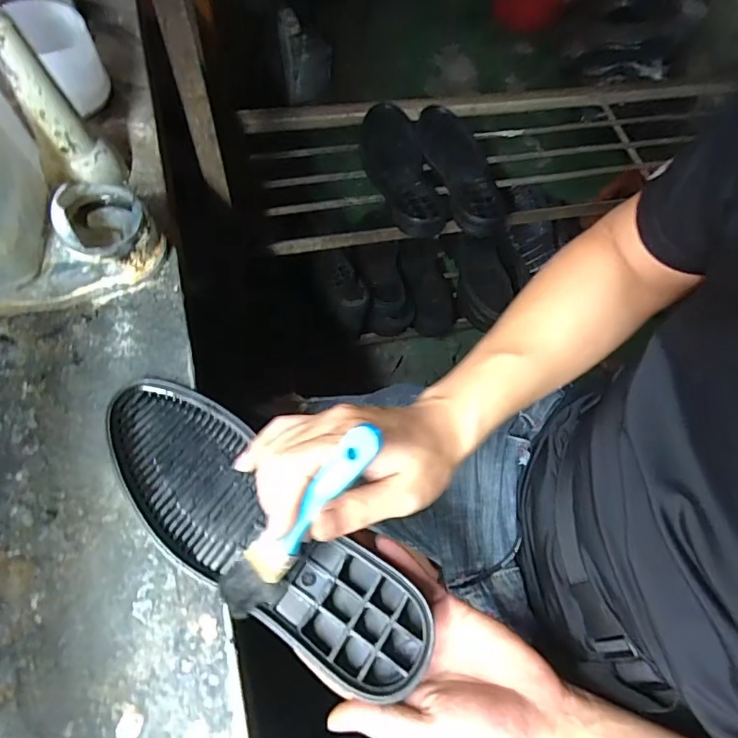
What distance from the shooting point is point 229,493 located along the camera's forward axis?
0.356 m

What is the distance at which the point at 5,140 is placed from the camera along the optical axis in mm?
366

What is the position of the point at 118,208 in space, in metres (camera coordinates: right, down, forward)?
(-0.217, -0.139, 0.420)

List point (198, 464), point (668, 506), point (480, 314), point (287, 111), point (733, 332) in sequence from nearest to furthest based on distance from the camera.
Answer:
point (733, 332) < point (668, 506) < point (198, 464) < point (287, 111) < point (480, 314)

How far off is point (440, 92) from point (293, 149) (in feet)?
3.912

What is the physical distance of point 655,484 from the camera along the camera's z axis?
0.987 ft

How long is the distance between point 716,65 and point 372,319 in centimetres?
141.5

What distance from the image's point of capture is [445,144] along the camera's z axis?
2.876 ft

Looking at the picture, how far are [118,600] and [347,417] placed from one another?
0.200 meters

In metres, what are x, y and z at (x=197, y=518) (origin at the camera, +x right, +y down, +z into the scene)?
(-0.123, 0.107, 0.348)

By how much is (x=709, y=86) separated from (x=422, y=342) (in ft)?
2.740

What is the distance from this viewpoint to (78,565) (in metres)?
0.334

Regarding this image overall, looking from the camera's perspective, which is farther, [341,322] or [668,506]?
[341,322]

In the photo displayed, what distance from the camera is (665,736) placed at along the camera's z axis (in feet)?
0.998

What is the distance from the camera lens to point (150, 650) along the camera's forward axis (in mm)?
316

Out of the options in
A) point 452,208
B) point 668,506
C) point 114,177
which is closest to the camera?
point 668,506

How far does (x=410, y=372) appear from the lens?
1.243 metres

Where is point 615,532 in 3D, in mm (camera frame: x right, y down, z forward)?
(169, 112, 332)

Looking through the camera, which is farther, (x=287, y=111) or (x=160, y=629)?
(x=287, y=111)

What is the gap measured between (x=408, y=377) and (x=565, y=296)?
2.831 feet

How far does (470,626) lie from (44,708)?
0.273m

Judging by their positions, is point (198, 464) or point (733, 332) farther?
point (198, 464)

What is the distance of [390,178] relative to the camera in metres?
0.792
